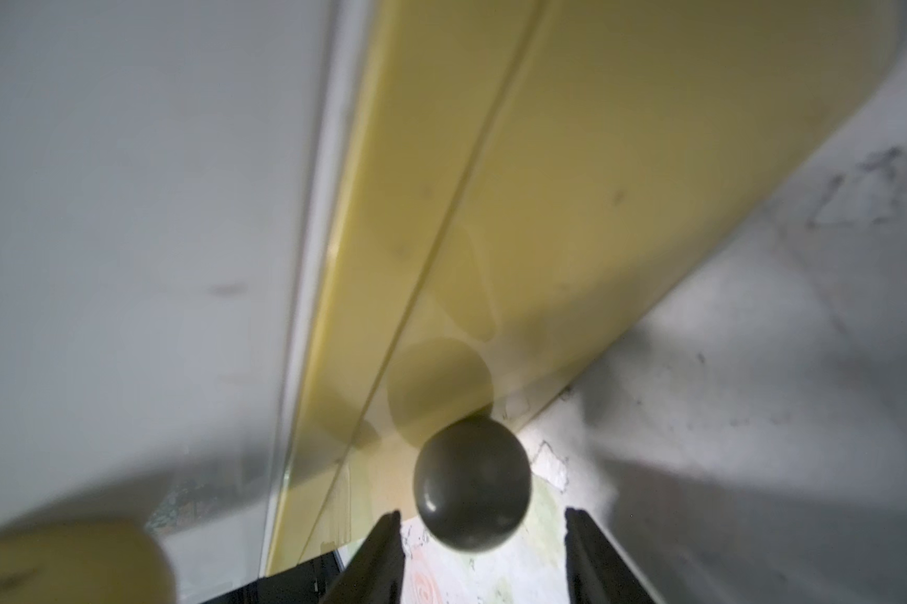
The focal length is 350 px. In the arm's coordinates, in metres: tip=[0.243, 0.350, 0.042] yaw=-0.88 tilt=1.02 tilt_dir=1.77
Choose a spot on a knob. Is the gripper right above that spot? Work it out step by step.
Knob: pixel (472, 483)
Spot straight below the gripper: (548, 494)
Gap right in the picture ≈ 0.013 m (measured parallel to the ground, though from here the point appears left of the landing spot)
Gap up in the picture ≈ 0.019 m
Picture right, in the arm's axes = (cos(yaw), sin(yaw)) = (cos(-0.88), sin(-0.88)) = (0.637, -0.771)
Picture up, in the arm's axes = (-sin(yaw), cos(yaw)) = (0.771, 0.637)
Move = gap right × picture right + gap up × picture up = 0.013 × (0.637, -0.771) + 0.019 × (0.771, 0.637) = (0.023, 0.002) m
New position = tip + move = (0.243, 0.350) + (0.023, 0.002) = (0.266, 0.352) m
Distance to move = √(0.023² + 0.002²) = 0.023 m
Lined up (within 0.02 m)? 0.023 ≥ 0.02, so no
